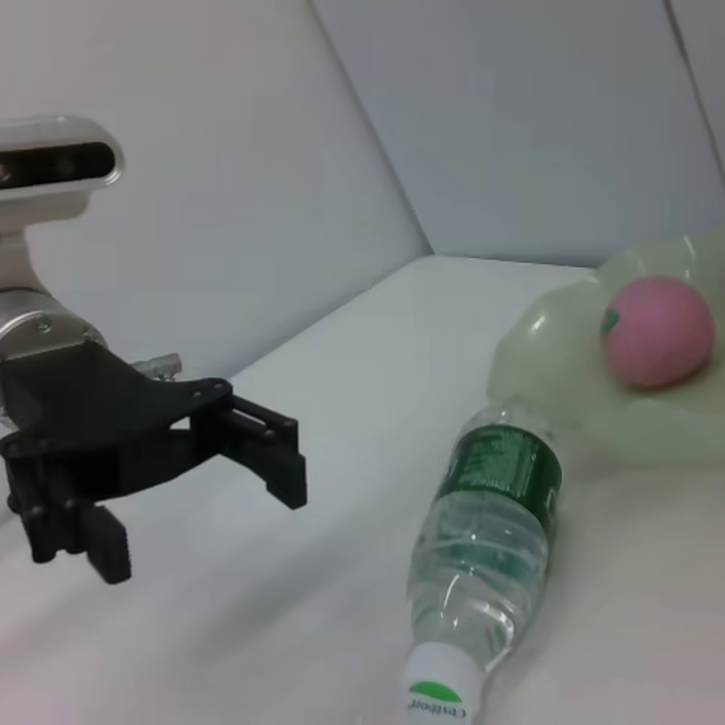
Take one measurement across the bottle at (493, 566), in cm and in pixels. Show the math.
True size ≈ 6.0 cm
Opposite edges: (414, 551), (543, 576)
Apparent size = √((543 - 414)² + (576 - 551)²) = 131 px
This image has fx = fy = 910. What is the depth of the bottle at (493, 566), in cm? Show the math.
Distance = focal length × true size / apparent size = 910 × 6.0 / 131 = 41.7 cm
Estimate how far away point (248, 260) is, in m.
0.922
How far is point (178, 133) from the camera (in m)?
0.866
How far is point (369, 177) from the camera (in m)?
0.952
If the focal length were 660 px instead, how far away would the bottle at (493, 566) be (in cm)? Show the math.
Distance = focal length × true size / apparent size = 660 × 6.0 / 131 = 30.2 cm
